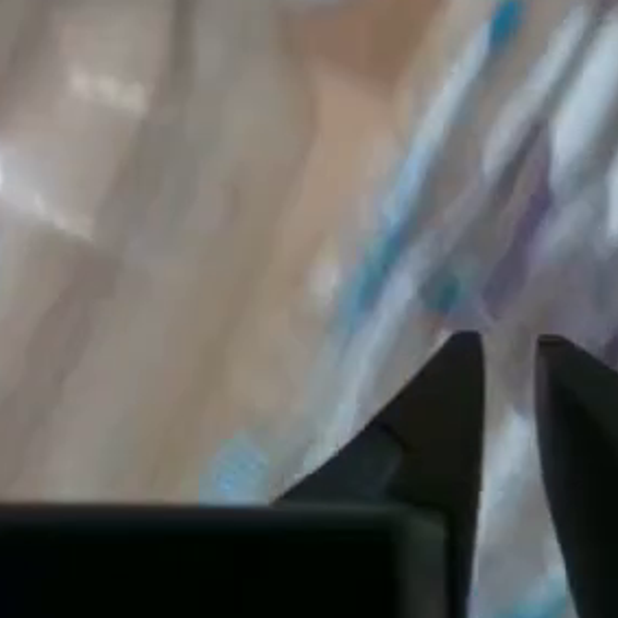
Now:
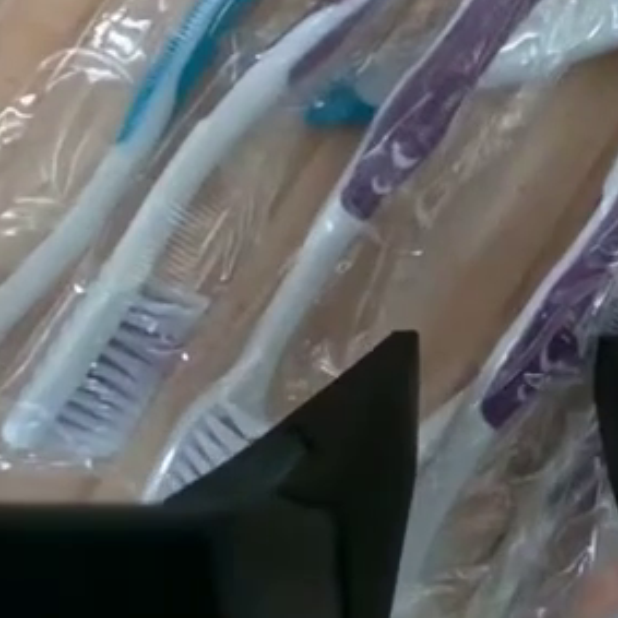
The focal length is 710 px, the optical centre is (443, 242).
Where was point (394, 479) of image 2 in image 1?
on the gripper
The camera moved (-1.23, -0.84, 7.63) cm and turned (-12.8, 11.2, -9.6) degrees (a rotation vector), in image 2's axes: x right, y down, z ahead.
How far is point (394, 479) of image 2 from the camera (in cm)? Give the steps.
In image 1: it moves with the camera, so can't triangulate
Depth ≈ 8.1 cm
